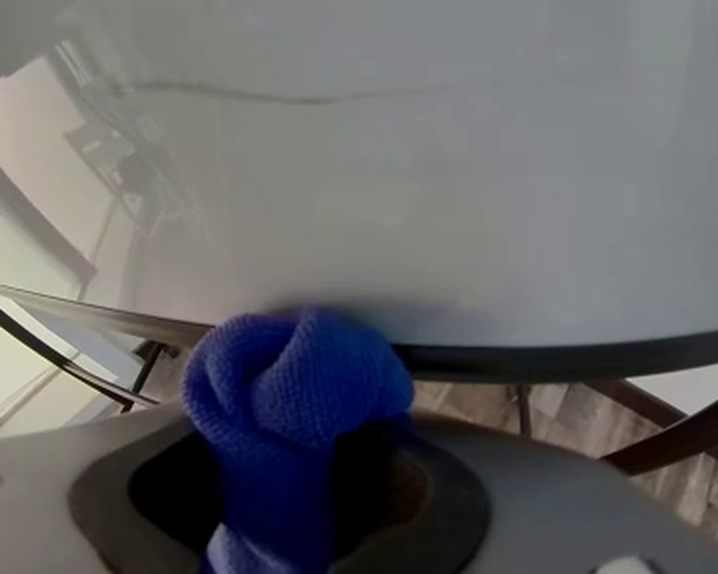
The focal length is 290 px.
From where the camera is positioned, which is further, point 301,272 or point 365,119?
point 301,272

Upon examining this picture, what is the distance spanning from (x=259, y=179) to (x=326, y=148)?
0.025m

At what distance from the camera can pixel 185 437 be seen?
0.068 meters

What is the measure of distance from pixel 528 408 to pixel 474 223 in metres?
0.828

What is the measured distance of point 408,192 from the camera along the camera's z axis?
0.258 feet

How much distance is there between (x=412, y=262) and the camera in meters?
0.092

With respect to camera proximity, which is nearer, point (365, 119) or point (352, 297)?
point (365, 119)

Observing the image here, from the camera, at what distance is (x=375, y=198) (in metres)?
0.081

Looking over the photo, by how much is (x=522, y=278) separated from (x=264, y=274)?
0.278 ft

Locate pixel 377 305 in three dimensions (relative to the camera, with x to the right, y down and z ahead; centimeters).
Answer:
(0.6, 0.6, 10.4)

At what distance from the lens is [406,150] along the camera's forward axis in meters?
0.071

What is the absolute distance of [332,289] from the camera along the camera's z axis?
102mm

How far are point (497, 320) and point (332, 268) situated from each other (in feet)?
0.191

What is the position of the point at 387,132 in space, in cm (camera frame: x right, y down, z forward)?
(0.8, -3.9, 6.9)

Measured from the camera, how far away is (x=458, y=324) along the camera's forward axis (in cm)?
10.4

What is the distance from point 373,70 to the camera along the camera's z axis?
0.198 ft

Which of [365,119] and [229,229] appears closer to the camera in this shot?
[365,119]
